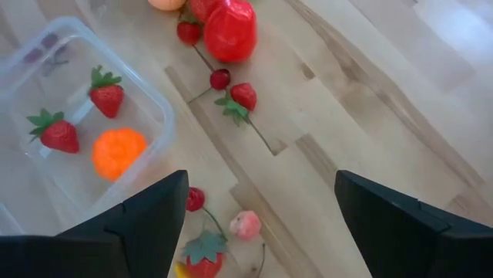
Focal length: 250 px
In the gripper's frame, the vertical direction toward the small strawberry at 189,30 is up.
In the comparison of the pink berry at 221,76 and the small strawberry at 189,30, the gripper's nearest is the pink berry.
